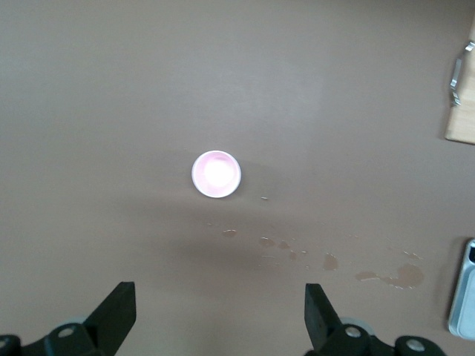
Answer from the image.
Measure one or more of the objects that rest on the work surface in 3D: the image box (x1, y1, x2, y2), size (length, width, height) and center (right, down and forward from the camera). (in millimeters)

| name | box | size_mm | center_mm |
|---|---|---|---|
| small white bowl | [191, 151, 241, 198] | [86, 86, 20] | [-39, -8, 539] |

